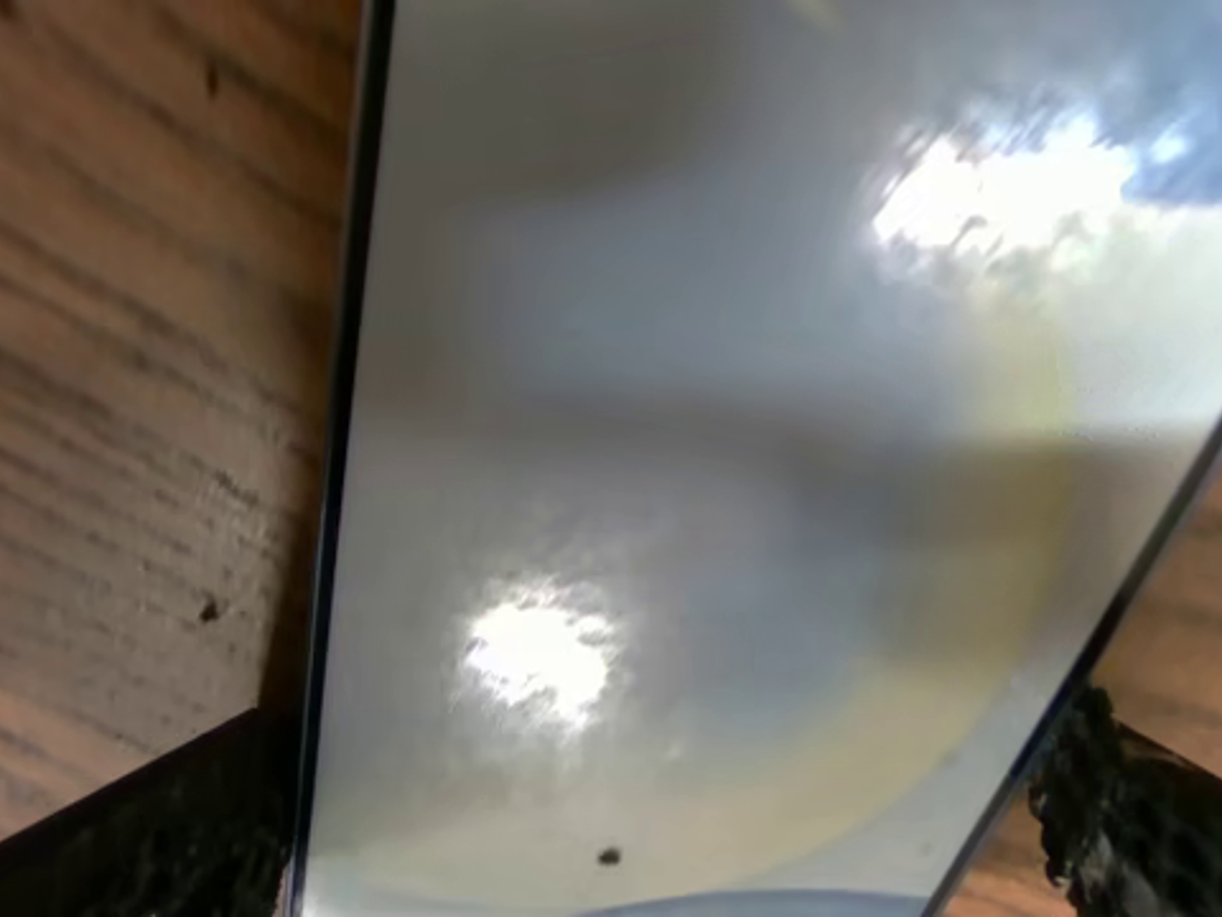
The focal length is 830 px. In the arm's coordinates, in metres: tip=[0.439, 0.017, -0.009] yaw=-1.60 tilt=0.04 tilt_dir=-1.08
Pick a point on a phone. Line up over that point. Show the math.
Phone: pixel (833, 276)
Going straight down, the gripper lands at: (678, 742)
Offset right in the image ≈ 0.013 m
Offset up in the image ≈ 0.055 m
Image right, in the arm's axes = (cos(yaw), sin(yaw)) = (cos(-1.60), sin(-1.60)) = (-0.029, -1.000)
Image up, in the arm's axes = (-sin(yaw), cos(yaw)) = (1.000, -0.029)
Move = offset right * image right + offset up * image up = 0.013 * (-0.029, -1.000) + 0.055 * (1.000, -0.029) = (0.055, -0.015) m
Goal = tip + move = (0.439, 0.017) + (0.055, -0.015) = (0.494, 0.002) m
Distance to move = sqrt(0.055^2 + (-0.015)^2) = 0.057 m
Lined up to begin with (within 0.02 m)? 0.057 >= 0.02, so no
